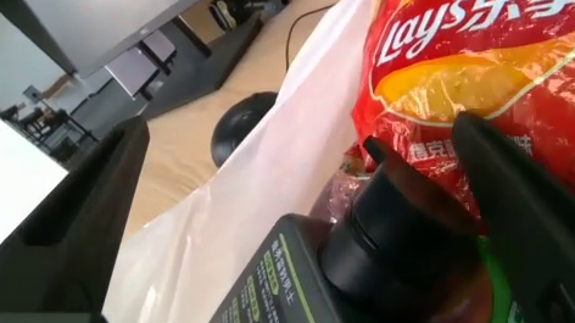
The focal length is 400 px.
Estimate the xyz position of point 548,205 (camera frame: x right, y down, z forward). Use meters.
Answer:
(0.055, 0.009, 0.086)

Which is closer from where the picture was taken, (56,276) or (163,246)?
(56,276)

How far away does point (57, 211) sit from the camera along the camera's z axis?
3.33 inches

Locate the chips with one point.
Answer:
(519,33)

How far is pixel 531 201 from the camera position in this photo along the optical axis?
0.085 metres

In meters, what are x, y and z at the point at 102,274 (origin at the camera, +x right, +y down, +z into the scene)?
(-0.042, 0.026, 0.090)

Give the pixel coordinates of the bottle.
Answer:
[288,289]

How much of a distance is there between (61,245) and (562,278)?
95mm

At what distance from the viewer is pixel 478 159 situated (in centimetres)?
10.3

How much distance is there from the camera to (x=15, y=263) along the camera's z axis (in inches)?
2.79

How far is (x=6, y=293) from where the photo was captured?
6.6 centimetres

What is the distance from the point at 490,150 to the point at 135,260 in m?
0.237

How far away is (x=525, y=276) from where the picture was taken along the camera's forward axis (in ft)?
0.289

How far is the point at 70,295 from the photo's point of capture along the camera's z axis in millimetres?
75

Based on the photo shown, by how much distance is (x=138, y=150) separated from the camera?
0.115 m

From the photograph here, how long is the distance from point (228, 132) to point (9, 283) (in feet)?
0.654

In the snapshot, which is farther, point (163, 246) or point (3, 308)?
point (163, 246)

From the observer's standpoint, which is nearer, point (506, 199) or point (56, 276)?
point (56, 276)
